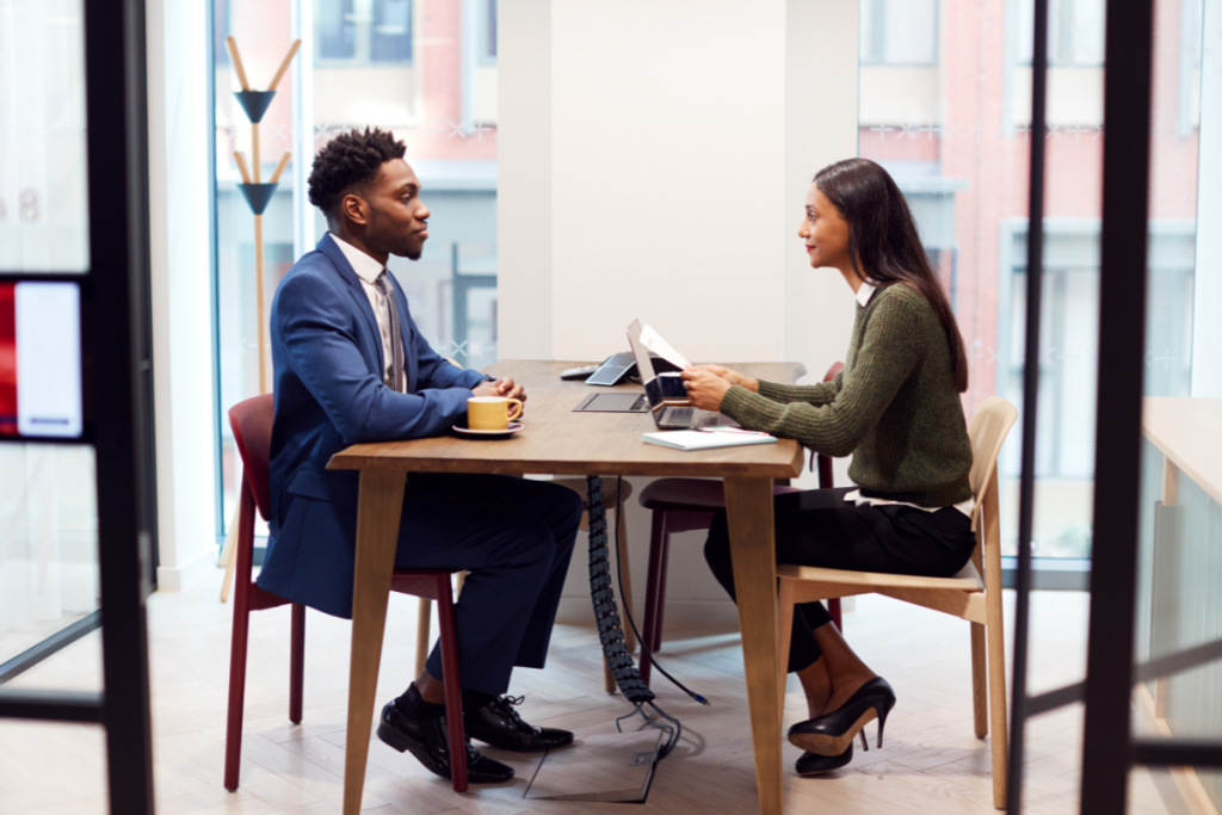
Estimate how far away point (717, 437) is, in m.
2.014
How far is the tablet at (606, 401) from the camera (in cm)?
249.0
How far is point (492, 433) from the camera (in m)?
2.035
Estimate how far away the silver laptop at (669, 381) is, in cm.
227.3
